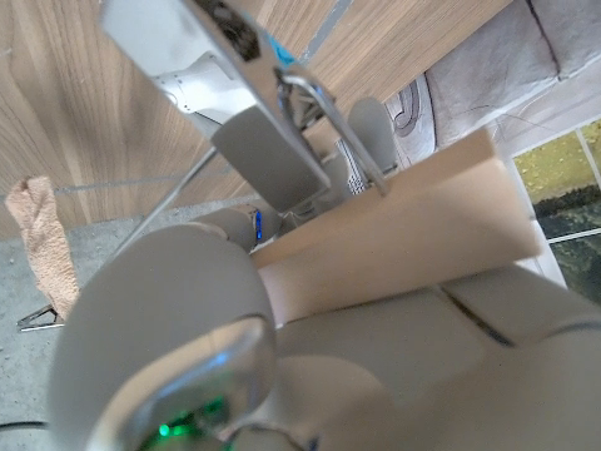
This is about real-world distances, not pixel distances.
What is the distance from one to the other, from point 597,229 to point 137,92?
58.5cm

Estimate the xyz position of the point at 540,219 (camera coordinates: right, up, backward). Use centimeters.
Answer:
(35.6, 0.7, -40.4)

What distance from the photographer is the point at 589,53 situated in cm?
33.6

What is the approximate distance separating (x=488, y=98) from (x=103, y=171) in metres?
0.615

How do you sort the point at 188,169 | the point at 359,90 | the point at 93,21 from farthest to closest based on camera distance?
the point at 188,169 > the point at 359,90 > the point at 93,21

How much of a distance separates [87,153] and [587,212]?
2.227ft

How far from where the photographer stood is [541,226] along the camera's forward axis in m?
0.405

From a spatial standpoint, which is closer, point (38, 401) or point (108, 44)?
point (108, 44)

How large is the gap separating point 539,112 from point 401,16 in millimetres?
234

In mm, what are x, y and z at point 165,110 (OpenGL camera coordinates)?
(-170, 133, -362)

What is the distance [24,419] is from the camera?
54.4 centimetres

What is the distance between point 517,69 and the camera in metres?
0.397

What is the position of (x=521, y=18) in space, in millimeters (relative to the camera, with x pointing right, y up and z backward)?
(307, 264, -384)

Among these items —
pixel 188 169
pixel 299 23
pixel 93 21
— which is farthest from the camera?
pixel 188 169

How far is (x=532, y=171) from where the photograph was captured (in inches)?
15.82

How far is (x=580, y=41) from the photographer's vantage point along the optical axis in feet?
1.115

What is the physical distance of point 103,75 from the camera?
27.8 cm

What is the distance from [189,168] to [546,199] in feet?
1.949

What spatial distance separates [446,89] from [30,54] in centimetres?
54.2

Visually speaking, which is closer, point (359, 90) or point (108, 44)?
point (108, 44)

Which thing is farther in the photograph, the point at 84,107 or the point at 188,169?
the point at 188,169

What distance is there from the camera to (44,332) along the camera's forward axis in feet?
1.918

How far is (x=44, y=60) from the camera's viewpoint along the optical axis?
0.245 m
